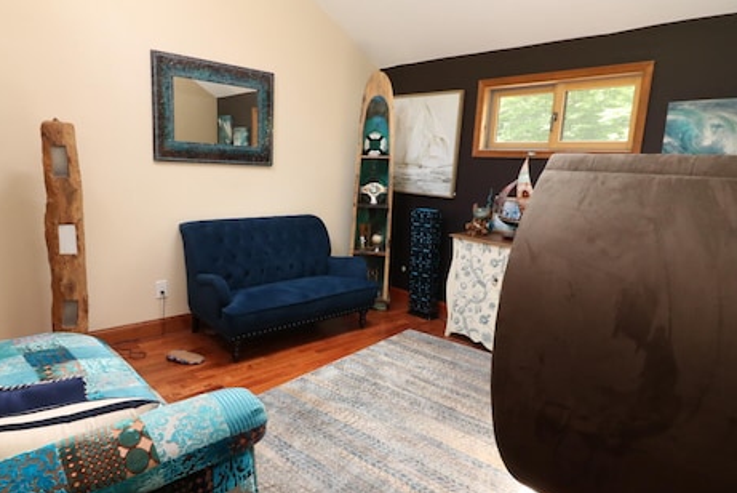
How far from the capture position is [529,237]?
1325 millimetres

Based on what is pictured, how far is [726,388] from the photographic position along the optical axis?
96cm

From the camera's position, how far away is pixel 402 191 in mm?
4642

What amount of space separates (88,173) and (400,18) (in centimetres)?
268

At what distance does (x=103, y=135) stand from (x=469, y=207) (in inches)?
113

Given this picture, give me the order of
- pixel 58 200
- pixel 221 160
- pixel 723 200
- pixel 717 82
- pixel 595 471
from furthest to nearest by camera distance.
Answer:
pixel 221 160 → pixel 717 82 → pixel 58 200 → pixel 595 471 → pixel 723 200

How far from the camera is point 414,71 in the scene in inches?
175

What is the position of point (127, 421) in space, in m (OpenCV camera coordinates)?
(-0.55, 0.40, 0.98)

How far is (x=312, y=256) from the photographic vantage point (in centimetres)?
395

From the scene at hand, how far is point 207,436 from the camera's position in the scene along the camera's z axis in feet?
3.40

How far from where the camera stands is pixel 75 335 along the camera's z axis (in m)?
2.06

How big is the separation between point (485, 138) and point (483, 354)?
5.99ft

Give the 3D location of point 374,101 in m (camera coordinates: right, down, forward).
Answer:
(0.04, -1.33, 4.36)

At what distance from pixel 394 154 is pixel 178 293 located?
230cm

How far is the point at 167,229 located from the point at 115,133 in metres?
0.72

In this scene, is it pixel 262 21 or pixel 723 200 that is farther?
pixel 262 21

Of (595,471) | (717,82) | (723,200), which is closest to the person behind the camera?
(723,200)

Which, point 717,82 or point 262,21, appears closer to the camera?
point 717,82

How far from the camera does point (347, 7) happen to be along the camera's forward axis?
13.0ft

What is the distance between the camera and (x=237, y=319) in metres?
2.89

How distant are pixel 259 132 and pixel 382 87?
49.7 inches

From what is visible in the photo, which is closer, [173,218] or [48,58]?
[48,58]

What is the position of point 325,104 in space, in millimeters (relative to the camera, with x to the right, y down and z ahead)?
(-406, -1268, 4227)
